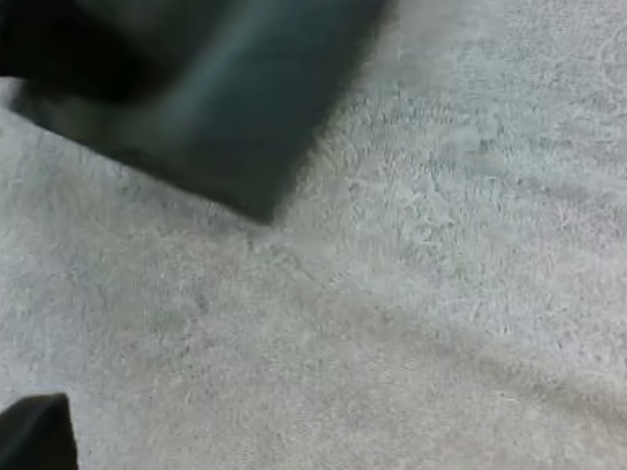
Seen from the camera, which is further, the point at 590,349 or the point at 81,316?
the point at 81,316

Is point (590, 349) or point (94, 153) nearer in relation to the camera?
point (590, 349)

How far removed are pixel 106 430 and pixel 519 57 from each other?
9.33 inches

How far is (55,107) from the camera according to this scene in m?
0.478

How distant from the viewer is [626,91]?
0.382 m

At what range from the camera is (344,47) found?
44.1 centimetres

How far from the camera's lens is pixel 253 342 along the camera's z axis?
41.5cm

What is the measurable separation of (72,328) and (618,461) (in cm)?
24.8

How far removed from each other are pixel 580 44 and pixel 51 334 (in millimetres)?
267

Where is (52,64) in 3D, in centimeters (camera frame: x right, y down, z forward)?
(-10.7, -7.0, 40.8)

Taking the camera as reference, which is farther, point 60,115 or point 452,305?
point 60,115

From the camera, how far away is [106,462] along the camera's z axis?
16.77 inches

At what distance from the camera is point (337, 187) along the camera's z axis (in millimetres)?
421

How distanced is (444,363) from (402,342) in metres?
0.019

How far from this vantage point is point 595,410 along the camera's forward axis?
0.350m

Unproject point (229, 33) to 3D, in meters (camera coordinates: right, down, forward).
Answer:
(-0.040, -0.095, 0.467)

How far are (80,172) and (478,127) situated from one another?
0.653ft

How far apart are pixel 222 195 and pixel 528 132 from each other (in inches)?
5.43

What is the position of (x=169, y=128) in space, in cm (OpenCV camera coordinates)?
(-6.7, -4.9, 45.6)

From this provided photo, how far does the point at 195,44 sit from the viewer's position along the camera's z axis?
47.1 cm

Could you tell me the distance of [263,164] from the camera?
1.439ft
